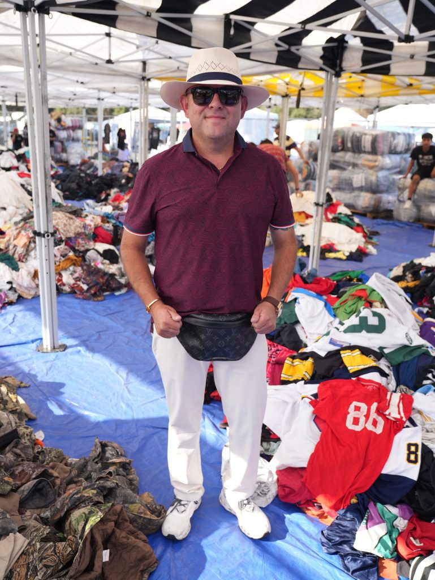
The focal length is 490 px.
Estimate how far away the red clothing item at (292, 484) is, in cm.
279.1
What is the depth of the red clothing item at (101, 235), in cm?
709.0
